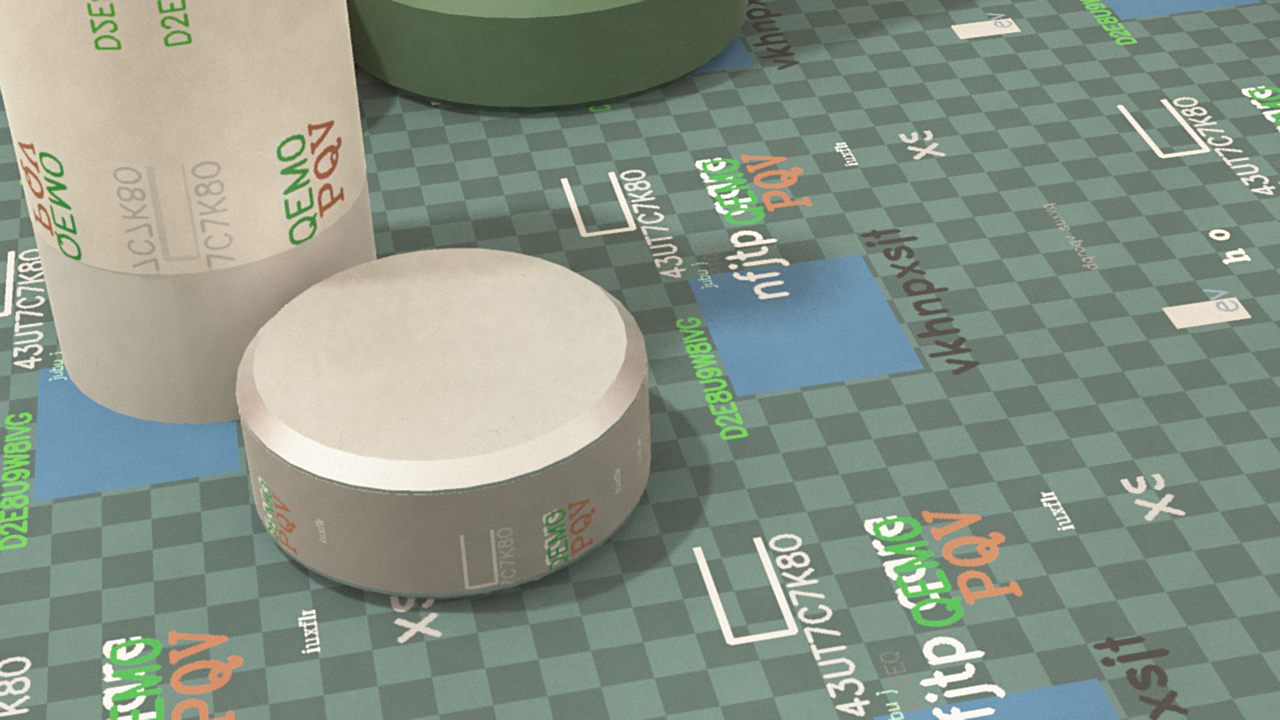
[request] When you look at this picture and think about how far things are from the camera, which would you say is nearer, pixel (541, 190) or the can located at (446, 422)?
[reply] Of the can located at (446, 422) and pixel (541, 190), the one nearer the lens is the can located at (446, 422).
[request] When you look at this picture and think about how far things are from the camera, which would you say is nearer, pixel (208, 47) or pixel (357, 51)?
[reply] Of pixel (357, 51) and pixel (208, 47), the one nearer the lens is pixel (208, 47).
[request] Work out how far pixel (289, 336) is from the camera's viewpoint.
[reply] The distance between the lens and pixel (289, 336) is 0.446 m.
